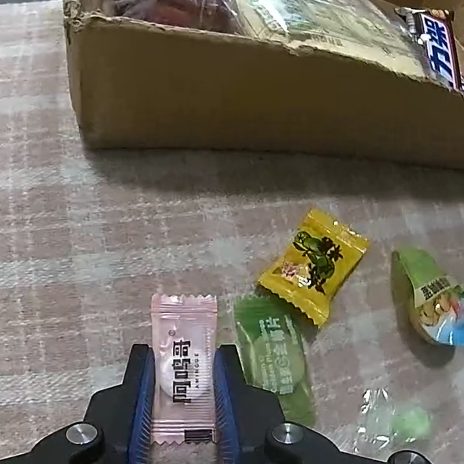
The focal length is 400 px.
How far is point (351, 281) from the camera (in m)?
0.151
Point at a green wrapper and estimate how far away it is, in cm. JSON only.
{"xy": [269, 342], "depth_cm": 13.1}
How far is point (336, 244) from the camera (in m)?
0.147
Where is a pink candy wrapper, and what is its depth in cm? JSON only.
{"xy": [182, 321], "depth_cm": 13.1}
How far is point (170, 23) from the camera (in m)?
0.111
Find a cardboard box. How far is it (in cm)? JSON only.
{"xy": [146, 82], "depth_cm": 11.5}
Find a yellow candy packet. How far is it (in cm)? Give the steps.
Pixel: (323, 251)
Endpoints: (289, 244), (342, 282)
Apparent span = √((342 − 289)² + (282 − 244)²) = 65 px
True span ≈ 2.4 cm
Distance = focal length × true span ÷ apparent span = 400 × 2.4 ÷ 65 = 14.8 cm
